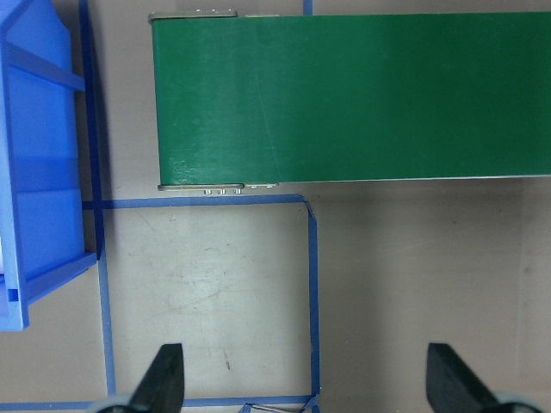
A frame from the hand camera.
(1) Which of the two, the point at x=392, y=196 or the point at x=374, y=52, is further from the camera?
Solution: The point at x=392, y=196 is further.
(2) how much deeper in the frame is the point at x=517, y=389 than the point at x=290, y=29
Solution: That's about 0.11m.
(3) I want to know how far the point at x=224, y=357 is from the camera.
Solution: Maybe 0.47m.
(4) How far does the point at x=309, y=336 lie from the point of view of this shot?
Solution: It's about 0.46m away.
(5) How far back from the lens is the point at x=529, y=291?
Solution: 0.46m.
